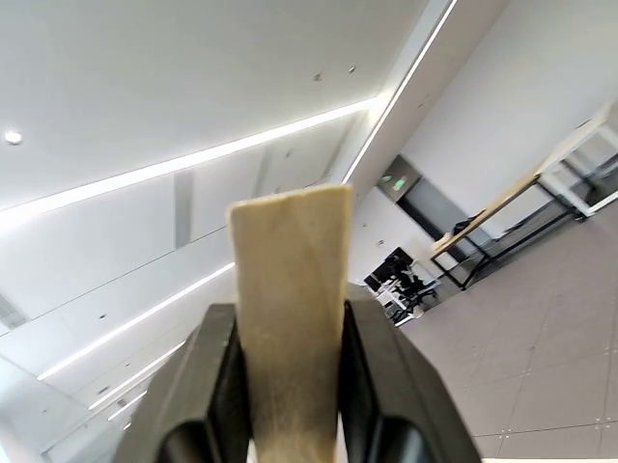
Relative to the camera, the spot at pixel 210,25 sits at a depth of 1.6 m.
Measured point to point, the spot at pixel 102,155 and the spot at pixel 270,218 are 2.1 m apart.
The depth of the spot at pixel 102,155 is 1.7 m.
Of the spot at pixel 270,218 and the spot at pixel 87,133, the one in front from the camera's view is the spot at pixel 270,218.
